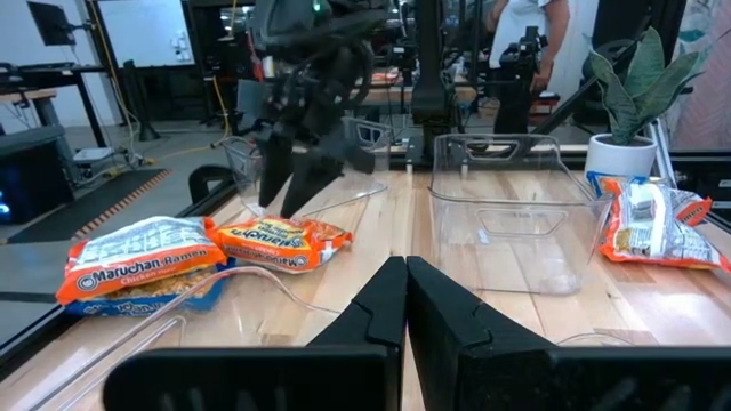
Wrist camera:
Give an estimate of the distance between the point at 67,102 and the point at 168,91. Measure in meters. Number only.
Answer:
1.111
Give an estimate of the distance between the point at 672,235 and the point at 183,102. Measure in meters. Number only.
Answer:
5.628
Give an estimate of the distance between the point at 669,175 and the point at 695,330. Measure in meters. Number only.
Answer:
0.393
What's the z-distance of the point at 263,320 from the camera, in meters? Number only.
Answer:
0.371
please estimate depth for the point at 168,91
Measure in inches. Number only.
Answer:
195.3
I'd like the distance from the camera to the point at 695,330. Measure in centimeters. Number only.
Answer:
32.6
